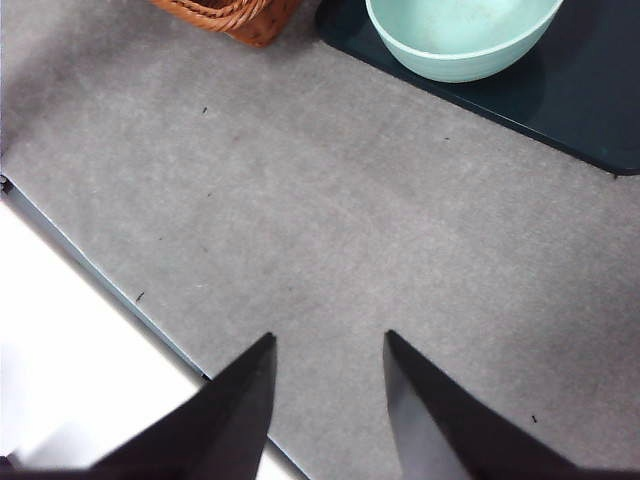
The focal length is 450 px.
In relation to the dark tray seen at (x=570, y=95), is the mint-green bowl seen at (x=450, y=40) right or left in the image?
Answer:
left
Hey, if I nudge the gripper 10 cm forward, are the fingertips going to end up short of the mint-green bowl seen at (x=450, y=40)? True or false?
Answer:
true
